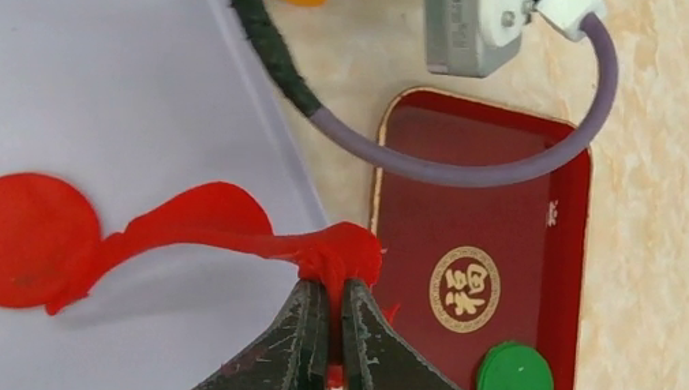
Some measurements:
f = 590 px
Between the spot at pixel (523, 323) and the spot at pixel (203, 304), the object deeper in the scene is the spot at pixel (523, 323).
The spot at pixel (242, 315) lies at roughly thirty-two centimetres from the camera.
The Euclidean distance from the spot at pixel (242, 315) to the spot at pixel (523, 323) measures twenty centimetres.
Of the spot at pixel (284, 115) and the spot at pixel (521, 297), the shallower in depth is the spot at pixel (284, 115).
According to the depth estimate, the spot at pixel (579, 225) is forty-one centimetres from the camera.
